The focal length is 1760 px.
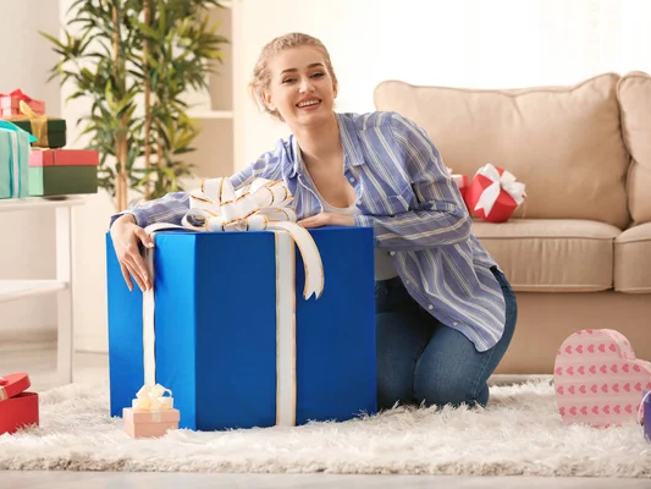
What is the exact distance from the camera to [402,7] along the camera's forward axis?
748 centimetres

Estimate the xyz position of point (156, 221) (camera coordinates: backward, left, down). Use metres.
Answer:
(-3.90, 0.37, -0.05)

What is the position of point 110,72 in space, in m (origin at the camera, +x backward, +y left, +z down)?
(-6.57, 0.80, -0.64)

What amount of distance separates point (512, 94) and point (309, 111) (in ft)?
6.77

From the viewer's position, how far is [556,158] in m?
5.74

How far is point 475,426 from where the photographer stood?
3628mm

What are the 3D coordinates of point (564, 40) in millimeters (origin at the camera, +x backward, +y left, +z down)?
(-7180, -974, -827)

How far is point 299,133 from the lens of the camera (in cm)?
418

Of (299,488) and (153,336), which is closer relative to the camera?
(299,488)

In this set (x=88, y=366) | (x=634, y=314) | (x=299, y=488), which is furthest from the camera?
(x=88, y=366)

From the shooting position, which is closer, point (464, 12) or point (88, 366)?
point (88, 366)

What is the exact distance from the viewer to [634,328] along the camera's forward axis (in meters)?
4.95

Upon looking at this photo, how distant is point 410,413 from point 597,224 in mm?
1687

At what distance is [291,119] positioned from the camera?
4125 mm

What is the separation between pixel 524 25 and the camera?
7.24 metres

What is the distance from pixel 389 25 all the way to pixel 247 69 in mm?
656

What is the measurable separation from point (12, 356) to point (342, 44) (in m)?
2.15

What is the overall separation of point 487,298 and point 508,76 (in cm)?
326

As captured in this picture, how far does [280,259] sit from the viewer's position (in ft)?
11.8

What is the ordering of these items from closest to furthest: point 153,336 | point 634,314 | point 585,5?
1. point 153,336
2. point 634,314
3. point 585,5

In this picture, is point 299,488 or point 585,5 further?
point 585,5

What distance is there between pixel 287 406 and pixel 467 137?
2.30 meters

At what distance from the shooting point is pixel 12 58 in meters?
7.04
